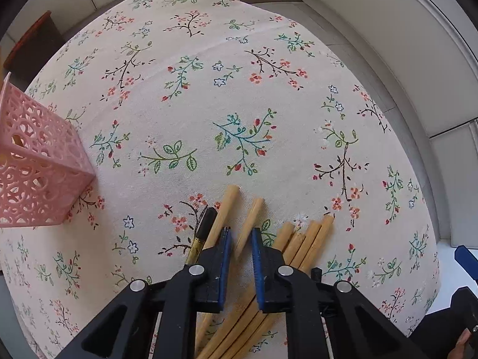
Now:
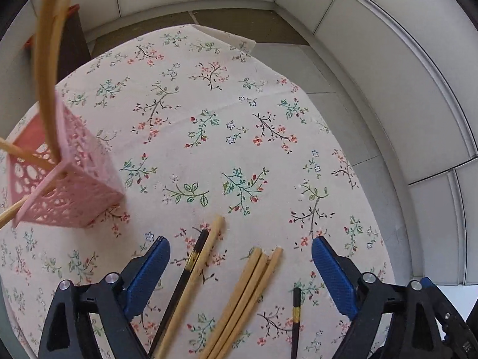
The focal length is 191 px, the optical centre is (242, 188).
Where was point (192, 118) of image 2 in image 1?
[169, 68]
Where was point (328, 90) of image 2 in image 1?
[331, 43]
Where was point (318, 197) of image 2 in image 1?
[346, 143]
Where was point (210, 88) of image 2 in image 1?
[190, 34]
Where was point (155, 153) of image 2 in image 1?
[127, 116]
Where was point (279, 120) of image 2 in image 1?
[280, 54]
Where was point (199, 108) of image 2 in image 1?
[177, 56]
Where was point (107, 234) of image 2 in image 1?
[84, 226]
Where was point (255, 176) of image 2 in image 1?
[258, 121]
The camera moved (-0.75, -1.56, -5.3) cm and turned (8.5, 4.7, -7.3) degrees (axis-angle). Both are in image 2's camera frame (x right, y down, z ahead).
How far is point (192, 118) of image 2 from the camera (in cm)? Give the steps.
Match in image 1: (169, 68)
Lens distortion: too large to triangulate
Depth by eye ≈ 19.6 cm
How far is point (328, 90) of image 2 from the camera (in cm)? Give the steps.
Match in image 1: (331, 43)
Lens distortion: too large to triangulate
Depth by eye ≈ 61.9 cm
